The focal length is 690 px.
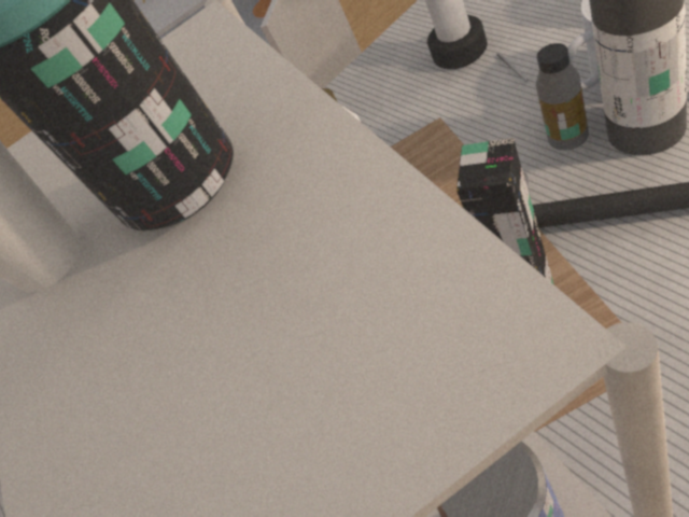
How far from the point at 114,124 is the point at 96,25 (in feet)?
0.15

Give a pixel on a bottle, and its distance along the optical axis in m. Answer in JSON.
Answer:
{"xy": [561, 98], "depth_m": 0.691}

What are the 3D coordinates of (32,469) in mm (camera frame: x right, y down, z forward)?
(-147, 99, 323)

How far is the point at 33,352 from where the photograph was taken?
37.3 cm

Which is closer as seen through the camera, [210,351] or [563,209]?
[210,351]

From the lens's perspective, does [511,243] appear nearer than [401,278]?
No

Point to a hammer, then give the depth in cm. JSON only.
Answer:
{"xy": [665, 197], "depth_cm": 63.6}

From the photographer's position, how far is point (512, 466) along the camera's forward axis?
0.45m

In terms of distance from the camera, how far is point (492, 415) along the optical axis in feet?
0.83

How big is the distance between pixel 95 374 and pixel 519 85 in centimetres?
65.1

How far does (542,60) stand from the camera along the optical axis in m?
0.67

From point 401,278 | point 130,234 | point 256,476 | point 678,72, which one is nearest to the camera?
point 256,476

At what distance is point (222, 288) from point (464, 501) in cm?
22.3

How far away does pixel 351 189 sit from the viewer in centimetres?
35.5

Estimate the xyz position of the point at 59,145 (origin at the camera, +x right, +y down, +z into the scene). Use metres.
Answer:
(-0.142, -0.056, 0.341)

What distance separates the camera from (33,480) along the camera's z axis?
0.32m

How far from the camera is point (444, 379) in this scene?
270mm

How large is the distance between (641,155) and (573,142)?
0.226 feet

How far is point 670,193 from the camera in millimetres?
636
